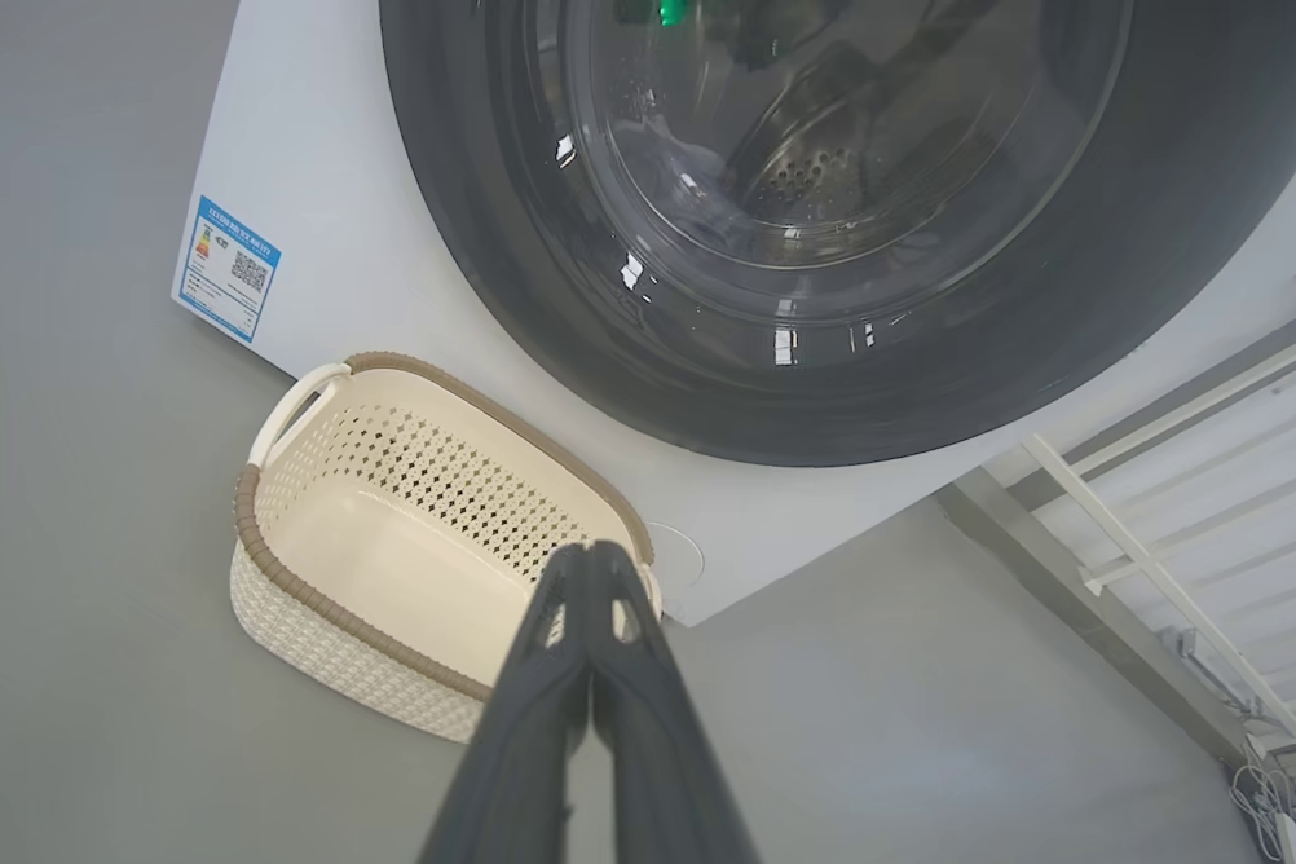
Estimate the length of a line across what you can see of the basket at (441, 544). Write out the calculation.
Real size: about 22.5 cm
Edge pixels: (346, 695), (521, 421)
Size in the image = sqrt((521 - 346)^2 + (695 - 421)^2) = 325 px
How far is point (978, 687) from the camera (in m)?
1.025
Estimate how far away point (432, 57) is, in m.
0.317
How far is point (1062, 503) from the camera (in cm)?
151.1
